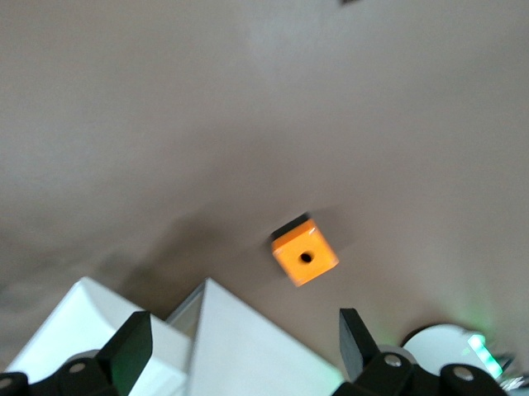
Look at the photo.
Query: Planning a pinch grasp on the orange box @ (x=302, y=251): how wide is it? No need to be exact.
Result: I'd estimate 3 inches.
